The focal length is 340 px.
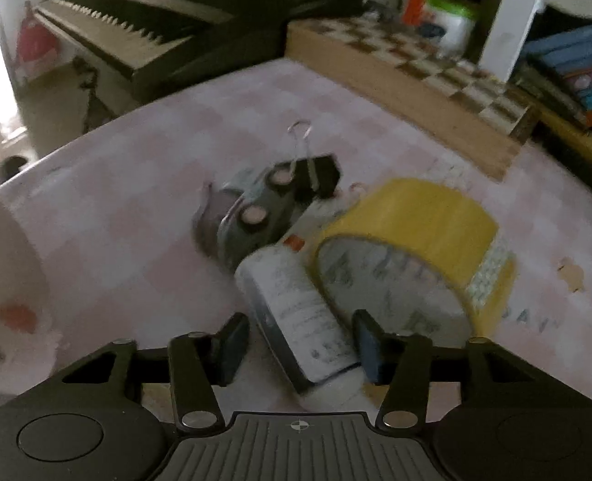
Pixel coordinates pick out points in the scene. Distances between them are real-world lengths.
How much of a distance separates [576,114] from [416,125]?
257 mm

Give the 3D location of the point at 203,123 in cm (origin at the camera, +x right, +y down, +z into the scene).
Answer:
(-7.9, -9.9, 27.2)

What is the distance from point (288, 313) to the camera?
0.458 feet

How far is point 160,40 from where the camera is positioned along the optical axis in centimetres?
35.7

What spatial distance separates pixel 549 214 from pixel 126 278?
1.149ft

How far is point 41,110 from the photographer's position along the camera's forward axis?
4.356 ft

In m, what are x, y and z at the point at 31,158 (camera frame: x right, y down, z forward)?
(-1.098, -0.337, 1.081)

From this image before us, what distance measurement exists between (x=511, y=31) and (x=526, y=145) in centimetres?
14.1

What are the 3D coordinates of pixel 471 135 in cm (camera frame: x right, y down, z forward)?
(15.8, -9.4, 26.9)

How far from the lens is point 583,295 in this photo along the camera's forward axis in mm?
207

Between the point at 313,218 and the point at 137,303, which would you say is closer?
the point at 137,303

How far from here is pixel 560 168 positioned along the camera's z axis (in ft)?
1.054

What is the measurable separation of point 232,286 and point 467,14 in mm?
492

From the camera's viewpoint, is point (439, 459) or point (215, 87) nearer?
point (439, 459)

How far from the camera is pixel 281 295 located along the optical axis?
5.65 inches

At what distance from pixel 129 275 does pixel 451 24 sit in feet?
1.662

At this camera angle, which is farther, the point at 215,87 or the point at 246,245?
the point at 215,87

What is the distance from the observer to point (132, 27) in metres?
0.393

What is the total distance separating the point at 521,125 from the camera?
263 millimetres

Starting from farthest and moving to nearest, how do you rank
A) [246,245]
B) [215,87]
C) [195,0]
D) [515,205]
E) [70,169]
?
[195,0]
[215,87]
[515,205]
[70,169]
[246,245]

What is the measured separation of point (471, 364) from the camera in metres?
0.073

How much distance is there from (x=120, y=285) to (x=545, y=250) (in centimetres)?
31.3

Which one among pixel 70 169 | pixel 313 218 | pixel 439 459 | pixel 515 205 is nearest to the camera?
pixel 439 459
